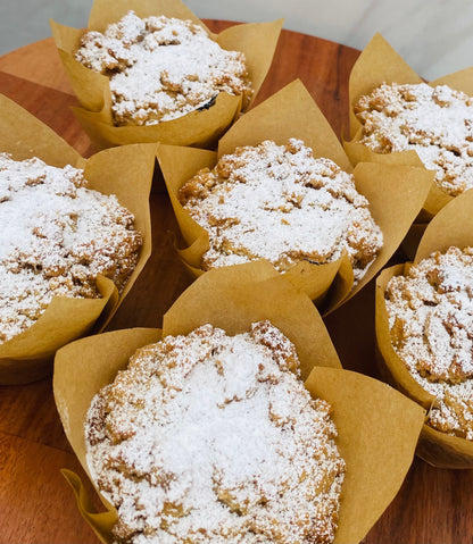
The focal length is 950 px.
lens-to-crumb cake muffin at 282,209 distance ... 35.4 cm
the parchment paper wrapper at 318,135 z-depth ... 38.4 cm
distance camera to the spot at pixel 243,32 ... 41.1 cm
